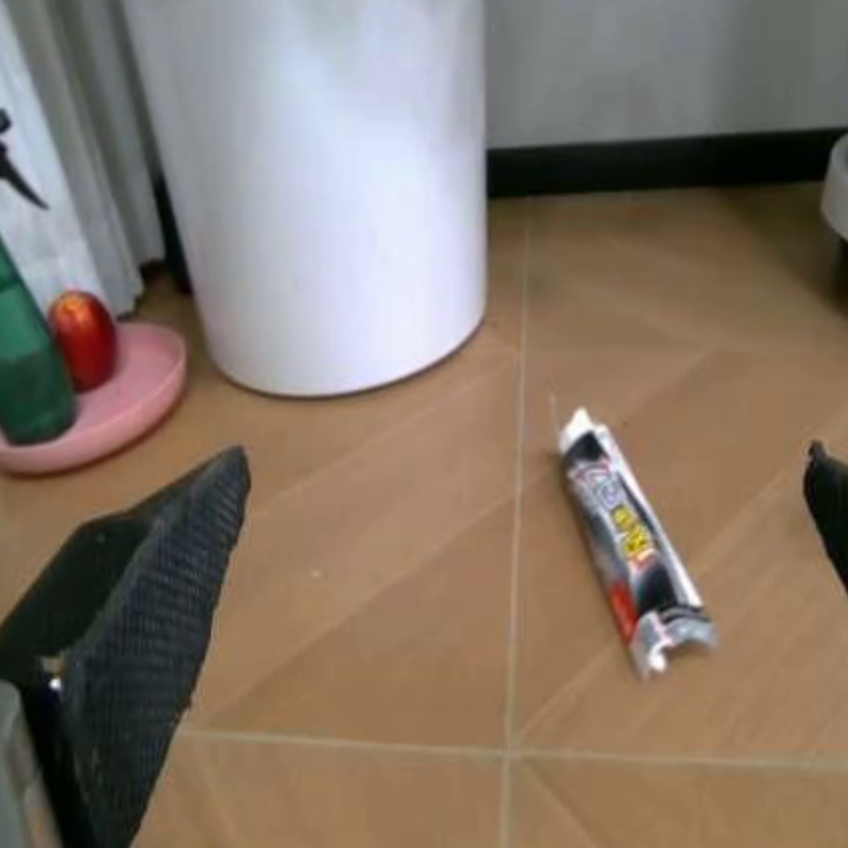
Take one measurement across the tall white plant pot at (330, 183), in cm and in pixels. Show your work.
Physical size ≈ 32.1 cm
Edges: (169, 183), (483, 183)
Apparent size = 483 − 169 = 314 px
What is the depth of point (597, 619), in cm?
45.4
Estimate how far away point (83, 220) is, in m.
0.779
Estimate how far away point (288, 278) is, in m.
0.622
